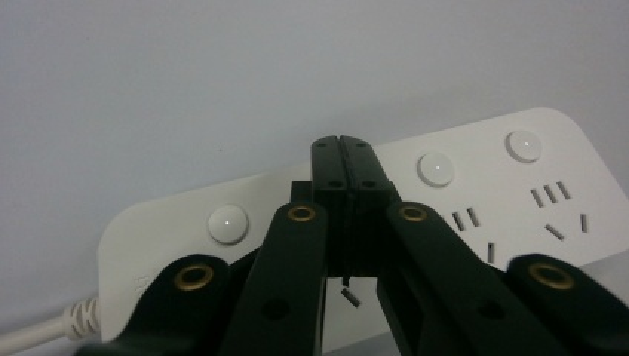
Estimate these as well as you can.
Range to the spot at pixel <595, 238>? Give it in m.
around 0.12 metres
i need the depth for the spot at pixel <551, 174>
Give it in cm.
around 13 centimetres
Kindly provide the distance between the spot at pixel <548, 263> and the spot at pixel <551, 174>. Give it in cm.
around 9 centimetres
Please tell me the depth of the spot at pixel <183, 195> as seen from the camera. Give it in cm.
around 12 centimetres
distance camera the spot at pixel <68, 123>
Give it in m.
around 0.16 metres
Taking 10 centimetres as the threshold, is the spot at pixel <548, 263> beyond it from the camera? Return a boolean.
false
